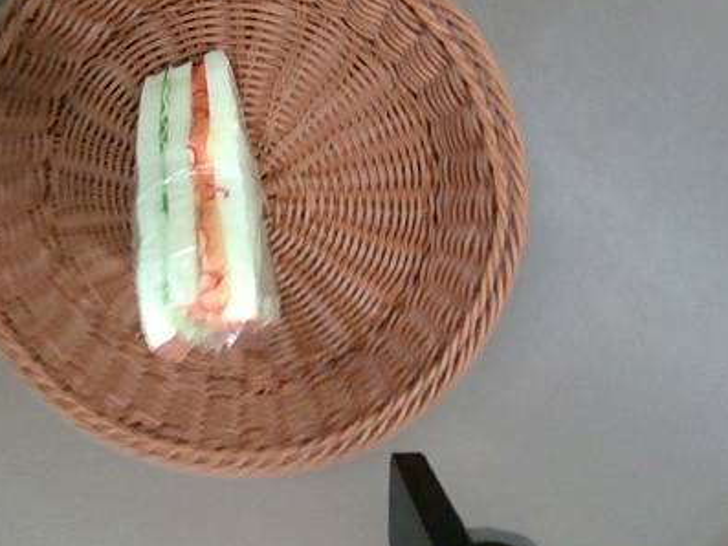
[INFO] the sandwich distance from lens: 30.7 centimeters
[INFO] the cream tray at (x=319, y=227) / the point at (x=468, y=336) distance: cream tray not found
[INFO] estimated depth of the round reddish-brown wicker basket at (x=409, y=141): 38.9 centimeters
